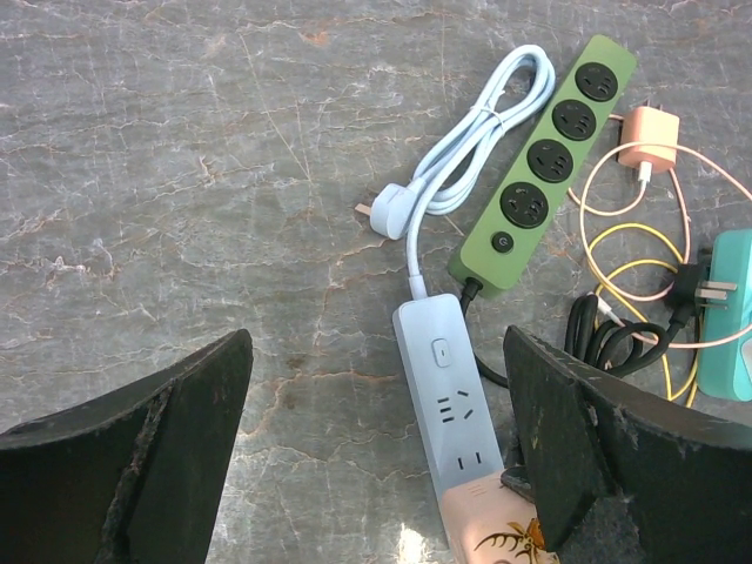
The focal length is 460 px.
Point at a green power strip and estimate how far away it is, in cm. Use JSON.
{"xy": [497, 249], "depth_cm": 32.2}
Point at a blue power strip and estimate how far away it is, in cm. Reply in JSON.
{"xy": [724, 375], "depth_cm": 35.0}
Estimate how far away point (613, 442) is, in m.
0.08
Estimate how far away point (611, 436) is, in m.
0.08
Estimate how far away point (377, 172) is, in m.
0.35
